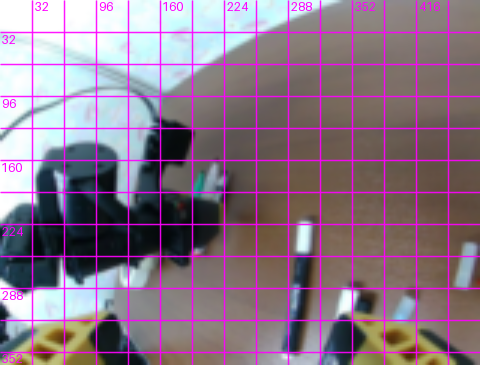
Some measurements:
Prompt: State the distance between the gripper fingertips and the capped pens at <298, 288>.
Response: ~15.9 centimeters

